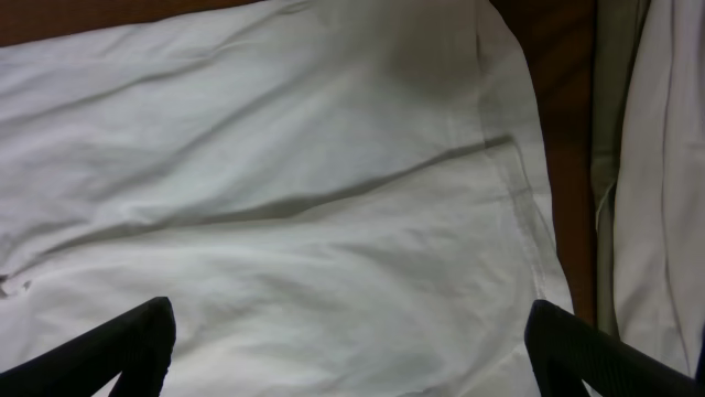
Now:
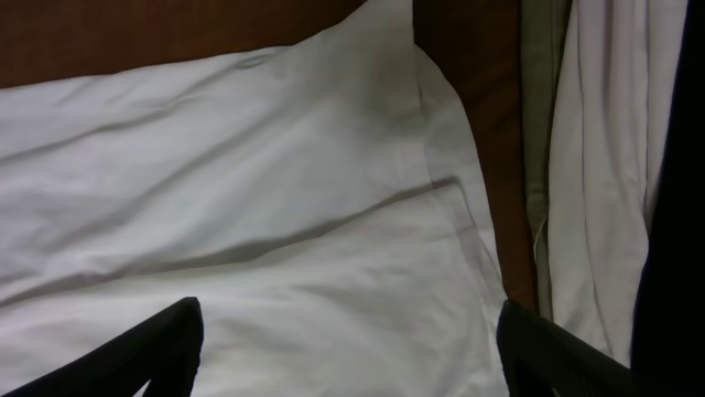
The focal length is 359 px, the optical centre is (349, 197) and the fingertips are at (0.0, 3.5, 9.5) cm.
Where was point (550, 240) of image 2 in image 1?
[616, 208]
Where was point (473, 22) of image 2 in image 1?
out of view
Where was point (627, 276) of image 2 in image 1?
[704, 253]
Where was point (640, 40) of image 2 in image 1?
out of view
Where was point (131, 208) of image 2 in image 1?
[173, 160]
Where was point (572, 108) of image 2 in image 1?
[658, 58]
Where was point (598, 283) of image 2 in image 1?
[671, 257]
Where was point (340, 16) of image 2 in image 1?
out of view
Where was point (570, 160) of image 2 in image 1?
[649, 118]
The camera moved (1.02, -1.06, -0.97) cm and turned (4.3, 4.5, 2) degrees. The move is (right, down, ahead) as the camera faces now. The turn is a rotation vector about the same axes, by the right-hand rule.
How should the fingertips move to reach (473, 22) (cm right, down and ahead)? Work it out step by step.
Same point in image 1: out of view, so can't triangulate
Depth by eye: about 23.5 cm
Right of the camera = (x - centre x) * depth / focal length = (473 - 349) * 23.5 / 359 = 8.1 cm
Down from the camera = (y - centre y) * depth / focal length = (22 - 197) * 23.5 / 359 = -11.5 cm
From the fingertips = (right, down, depth) - fingertips = (8.1, -11.5, 23.5) - (0.0, 3.5, 9.5) = (8.1, -15.0, 14.0) cm
Between the fingers? no
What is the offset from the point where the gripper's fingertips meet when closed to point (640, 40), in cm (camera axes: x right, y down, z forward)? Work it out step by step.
Same point in image 1: out of view, so can't triangulate
Depth by eye: about 20.5 cm
Right of the camera: about 16.9 cm
Down from the camera: about -9.1 cm
From the fingertips = (right, down, depth) - fingertips = (16.9, -9.1, 20.5) - (0.0, 3.5, 9.5) = (16.9, -12.6, 11.0) cm
Between the fingers? no
